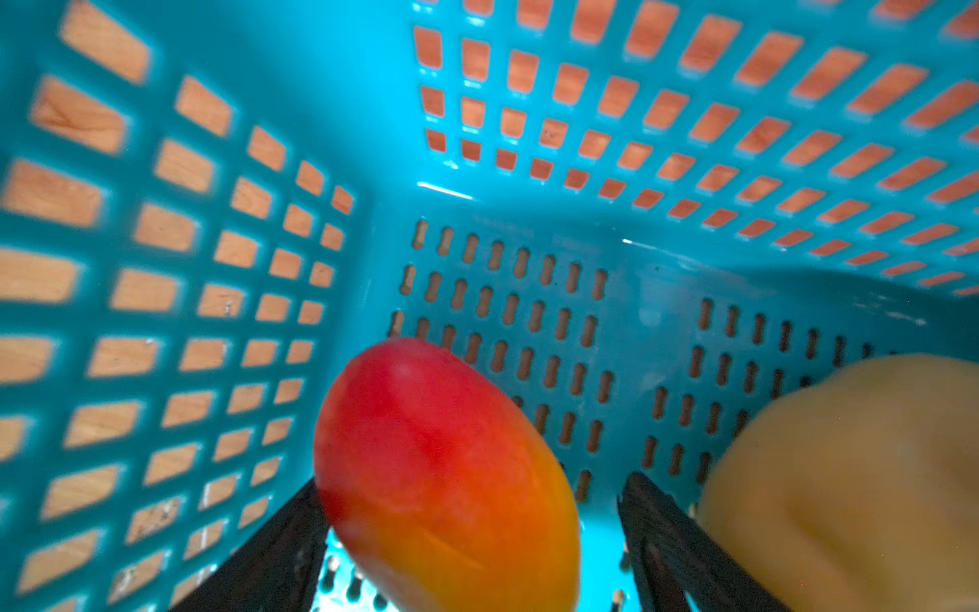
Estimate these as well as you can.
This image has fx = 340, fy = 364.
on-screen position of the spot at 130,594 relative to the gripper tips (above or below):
Below
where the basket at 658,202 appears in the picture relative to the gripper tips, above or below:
Above
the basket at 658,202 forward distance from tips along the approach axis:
4 centimetres
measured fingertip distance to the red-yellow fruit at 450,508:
2 centimetres
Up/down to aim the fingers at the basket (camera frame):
Up
